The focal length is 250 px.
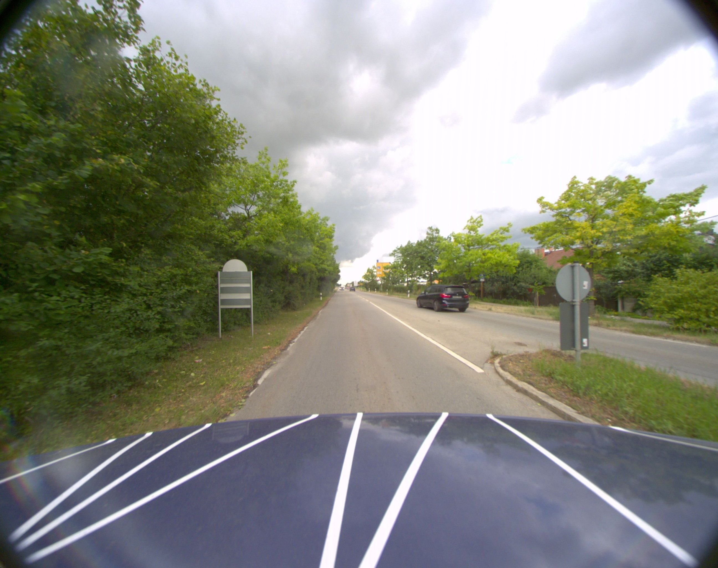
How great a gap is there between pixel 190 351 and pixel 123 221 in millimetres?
4434

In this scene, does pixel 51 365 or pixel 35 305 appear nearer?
pixel 51 365

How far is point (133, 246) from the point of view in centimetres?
470

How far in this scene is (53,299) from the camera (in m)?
2.93

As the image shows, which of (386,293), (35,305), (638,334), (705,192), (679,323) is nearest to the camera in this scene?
(35,305)

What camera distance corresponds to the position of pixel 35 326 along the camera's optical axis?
2448mm

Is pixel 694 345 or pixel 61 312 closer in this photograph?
pixel 61 312

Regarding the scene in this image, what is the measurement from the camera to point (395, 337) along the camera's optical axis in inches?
329

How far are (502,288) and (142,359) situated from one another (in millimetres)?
26992

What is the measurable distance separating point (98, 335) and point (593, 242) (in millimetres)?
14765

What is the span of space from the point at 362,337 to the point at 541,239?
903cm

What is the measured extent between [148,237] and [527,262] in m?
28.9

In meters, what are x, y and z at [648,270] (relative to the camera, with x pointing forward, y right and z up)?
(13.65, 15.59, 0.89)

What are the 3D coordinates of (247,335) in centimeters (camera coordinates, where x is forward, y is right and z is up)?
(957, -427, -184)

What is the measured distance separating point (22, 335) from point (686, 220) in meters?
15.4

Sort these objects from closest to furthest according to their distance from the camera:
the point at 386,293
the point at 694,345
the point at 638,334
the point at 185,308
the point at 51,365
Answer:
the point at 51,365 < the point at 185,308 < the point at 694,345 < the point at 638,334 < the point at 386,293

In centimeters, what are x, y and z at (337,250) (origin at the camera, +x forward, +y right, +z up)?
(2081, -189, 300)

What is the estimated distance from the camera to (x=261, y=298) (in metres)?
12.0

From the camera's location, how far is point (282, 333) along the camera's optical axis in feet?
30.4

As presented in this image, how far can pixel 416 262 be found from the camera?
27378 millimetres

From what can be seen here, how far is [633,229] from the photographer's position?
9.88 meters

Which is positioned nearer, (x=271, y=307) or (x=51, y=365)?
(x=51, y=365)

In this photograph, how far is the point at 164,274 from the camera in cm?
518
